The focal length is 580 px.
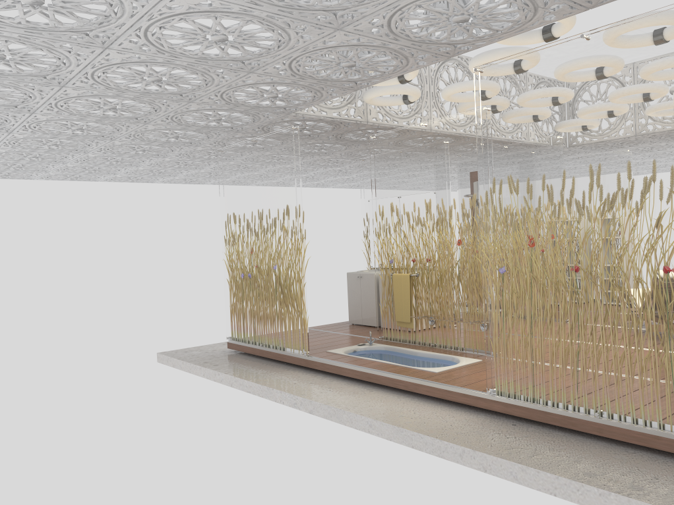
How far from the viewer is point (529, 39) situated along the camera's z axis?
17.3 ft

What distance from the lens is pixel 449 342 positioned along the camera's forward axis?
6.56 m

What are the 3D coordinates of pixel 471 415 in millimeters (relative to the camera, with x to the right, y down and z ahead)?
(1077, 1313, 4694)

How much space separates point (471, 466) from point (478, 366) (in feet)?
6.02

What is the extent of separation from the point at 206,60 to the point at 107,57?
76 centimetres

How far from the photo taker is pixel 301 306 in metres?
6.60

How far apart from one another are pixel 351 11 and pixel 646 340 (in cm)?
285

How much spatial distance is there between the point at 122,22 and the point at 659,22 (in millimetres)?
3385

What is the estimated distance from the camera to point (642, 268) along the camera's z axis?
369 centimetres

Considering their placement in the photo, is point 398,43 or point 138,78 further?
point 138,78

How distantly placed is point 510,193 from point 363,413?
216 centimetres

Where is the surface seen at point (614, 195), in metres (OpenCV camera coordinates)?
(1.80, -0.37, 3.80)

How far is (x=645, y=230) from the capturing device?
3659mm

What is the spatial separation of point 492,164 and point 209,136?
182 inches

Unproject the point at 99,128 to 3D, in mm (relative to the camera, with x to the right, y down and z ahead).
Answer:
(-2881, -1514, 7106)

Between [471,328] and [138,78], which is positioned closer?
[138,78]

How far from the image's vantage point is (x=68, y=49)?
432 centimetres

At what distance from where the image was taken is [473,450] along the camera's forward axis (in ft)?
12.9

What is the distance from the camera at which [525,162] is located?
4.29 metres

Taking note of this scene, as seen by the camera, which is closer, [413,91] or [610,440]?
[610,440]

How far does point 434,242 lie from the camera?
6.66 metres

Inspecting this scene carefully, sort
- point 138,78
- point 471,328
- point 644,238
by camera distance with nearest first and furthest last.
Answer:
1. point 644,238
2. point 138,78
3. point 471,328

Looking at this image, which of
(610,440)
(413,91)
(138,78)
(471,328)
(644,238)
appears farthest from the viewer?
(413,91)
